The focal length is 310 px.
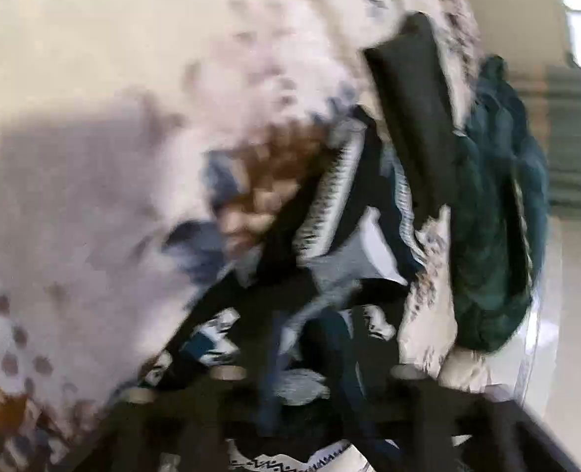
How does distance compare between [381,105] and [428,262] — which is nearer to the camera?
[381,105]

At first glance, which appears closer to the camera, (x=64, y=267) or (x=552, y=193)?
(x=64, y=267)

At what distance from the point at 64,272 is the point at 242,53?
169 mm

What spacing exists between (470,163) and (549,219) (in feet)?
4.03

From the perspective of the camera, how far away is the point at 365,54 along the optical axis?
292 mm

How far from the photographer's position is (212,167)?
0.17 meters

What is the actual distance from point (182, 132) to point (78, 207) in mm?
70

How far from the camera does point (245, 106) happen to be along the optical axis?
0.608ft

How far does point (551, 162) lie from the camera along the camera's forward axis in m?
1.14

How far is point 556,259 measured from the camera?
1090 millimetres

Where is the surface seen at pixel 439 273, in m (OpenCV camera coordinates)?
(0.330, 0.084, 0.616)

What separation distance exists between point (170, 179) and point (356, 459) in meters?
0.52

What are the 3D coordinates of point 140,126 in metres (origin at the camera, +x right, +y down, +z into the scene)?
(-0.078, -0.056, 0.135)

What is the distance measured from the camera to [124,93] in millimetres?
124

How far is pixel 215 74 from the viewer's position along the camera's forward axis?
164 millimetres

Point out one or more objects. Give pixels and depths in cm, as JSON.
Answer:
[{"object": "flat black folded cloth", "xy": [416, 117], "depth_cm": 33.8}, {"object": "cream floral fleece blanket", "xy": [89, 72], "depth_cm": 10.6}, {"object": "dark green knitted garment", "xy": [495, 220], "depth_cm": 60.8}]

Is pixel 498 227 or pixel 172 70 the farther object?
pixel 498 227

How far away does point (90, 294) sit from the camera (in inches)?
4.93
